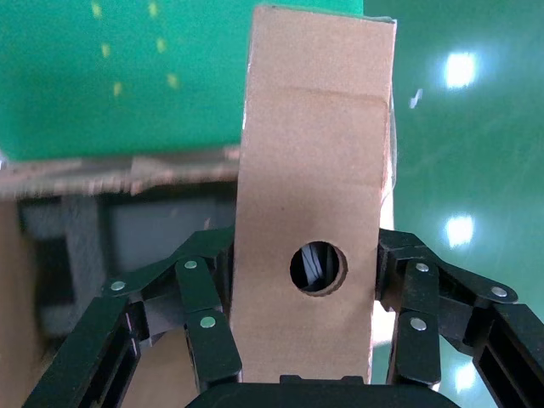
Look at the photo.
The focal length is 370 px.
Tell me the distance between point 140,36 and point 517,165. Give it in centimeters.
71.5
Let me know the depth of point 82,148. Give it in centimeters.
50.4
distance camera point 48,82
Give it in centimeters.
48.4
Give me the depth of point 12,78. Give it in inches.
18.7
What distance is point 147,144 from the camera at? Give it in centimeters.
52.2
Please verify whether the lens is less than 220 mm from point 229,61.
No.
